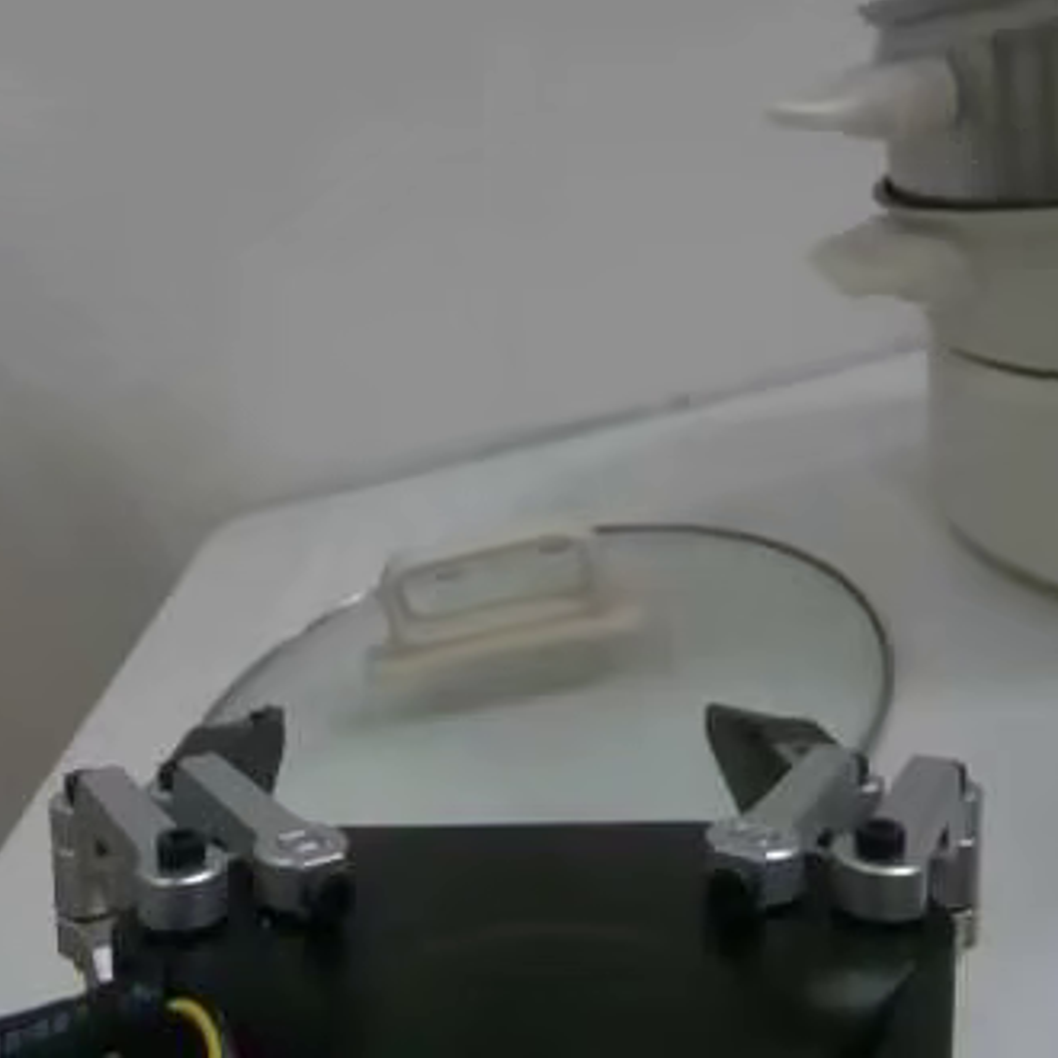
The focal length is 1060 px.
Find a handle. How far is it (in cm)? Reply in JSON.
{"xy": [892, 100], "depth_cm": 35.7}
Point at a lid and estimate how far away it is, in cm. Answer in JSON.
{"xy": [492, 694], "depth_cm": 43.7}
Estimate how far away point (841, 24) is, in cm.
64.7
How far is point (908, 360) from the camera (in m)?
0.69
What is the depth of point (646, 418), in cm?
72.0
